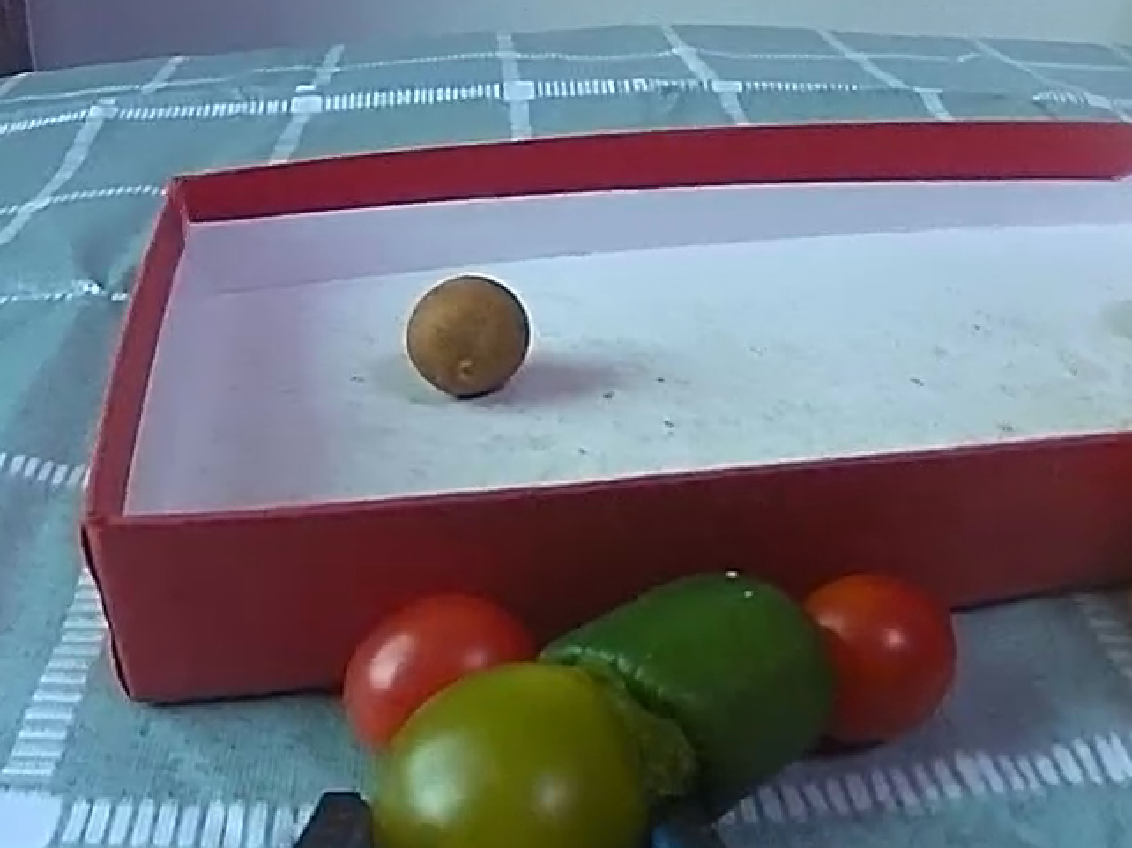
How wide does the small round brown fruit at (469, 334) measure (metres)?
Probably around 0.026 metres.
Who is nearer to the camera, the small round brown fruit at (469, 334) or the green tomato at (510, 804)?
The green tomato, by the look of it.
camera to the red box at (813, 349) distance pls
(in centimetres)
Looks like 30.9 centimetres.
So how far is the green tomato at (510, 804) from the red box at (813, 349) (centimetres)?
They're about 19.1 centimetres apart.
